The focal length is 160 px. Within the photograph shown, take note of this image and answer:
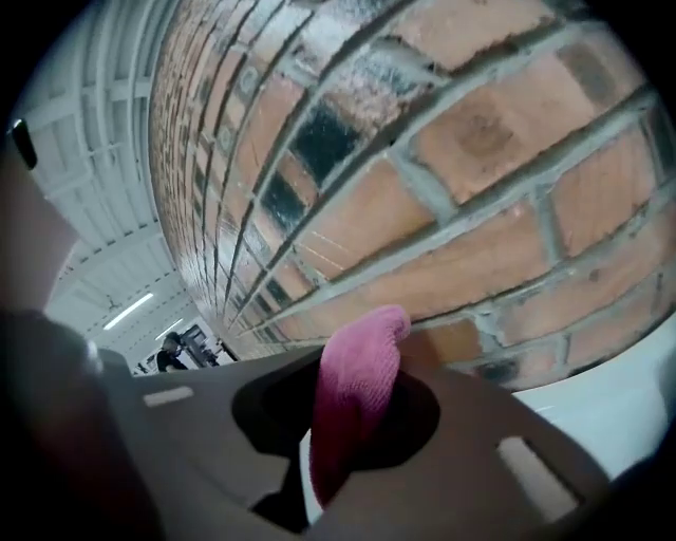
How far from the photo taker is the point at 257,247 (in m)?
0.185

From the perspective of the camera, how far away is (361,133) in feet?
0.251

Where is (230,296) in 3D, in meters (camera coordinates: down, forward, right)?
(0.077, 0.377, -0.293)

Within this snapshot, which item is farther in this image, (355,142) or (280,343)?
(280,343)

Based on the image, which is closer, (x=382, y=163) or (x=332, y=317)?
(x=382, y=163)

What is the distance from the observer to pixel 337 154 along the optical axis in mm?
89

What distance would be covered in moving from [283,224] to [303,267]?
1.81 inches

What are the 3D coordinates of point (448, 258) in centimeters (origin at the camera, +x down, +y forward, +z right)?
(-0.6, 8.5, 6.5)

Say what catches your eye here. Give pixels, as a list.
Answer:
- cloth [358,390]

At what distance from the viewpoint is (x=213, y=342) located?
242.0 centimetres

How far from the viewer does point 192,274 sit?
2.268 feet

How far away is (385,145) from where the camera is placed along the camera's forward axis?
0.074m

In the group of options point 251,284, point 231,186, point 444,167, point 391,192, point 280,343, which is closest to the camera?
point 444,167

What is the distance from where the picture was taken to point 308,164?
0.333 ft

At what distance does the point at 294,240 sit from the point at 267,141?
9.1cm

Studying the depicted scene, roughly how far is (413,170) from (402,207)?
0.021 m

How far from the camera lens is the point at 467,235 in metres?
0.074

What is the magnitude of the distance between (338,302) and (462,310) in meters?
0.106
